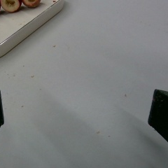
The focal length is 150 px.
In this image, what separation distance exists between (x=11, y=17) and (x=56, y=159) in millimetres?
191

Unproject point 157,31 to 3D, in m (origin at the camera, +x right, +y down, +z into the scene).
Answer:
(0.075, -0.054, 0.171)

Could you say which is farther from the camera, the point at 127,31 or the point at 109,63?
the point at 127,31

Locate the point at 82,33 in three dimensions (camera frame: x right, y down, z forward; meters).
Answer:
(-0.002, -0.058, 0.176)

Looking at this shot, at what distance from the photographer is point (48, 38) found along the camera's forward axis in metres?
0.17

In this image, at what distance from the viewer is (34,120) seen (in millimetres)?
120

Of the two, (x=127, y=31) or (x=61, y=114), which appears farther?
(x=127, y=31)

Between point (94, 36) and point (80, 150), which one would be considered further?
point (94, 36)

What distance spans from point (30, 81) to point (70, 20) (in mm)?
99

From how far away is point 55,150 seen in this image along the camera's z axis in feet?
0.35

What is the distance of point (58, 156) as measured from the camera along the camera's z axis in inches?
4.17

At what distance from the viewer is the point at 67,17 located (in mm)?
195

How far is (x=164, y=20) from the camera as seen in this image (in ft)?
0.59

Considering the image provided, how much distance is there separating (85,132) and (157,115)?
0.167 feet

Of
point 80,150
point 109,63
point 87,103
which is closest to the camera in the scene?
point 80,150

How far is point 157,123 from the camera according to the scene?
8.9 centimetres

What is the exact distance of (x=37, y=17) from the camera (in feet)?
0.55

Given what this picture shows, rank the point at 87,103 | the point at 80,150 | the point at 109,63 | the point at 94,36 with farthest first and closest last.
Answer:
the point at 94,36 > the point at 109,63 > the point at 87,103 > the point at 80,150

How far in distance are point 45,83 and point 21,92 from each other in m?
0.02

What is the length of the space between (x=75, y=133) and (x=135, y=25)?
13.5 cm

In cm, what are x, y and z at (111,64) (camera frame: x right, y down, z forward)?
(2.5, -1.8, 14.9)

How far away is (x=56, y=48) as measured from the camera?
0.17 metres
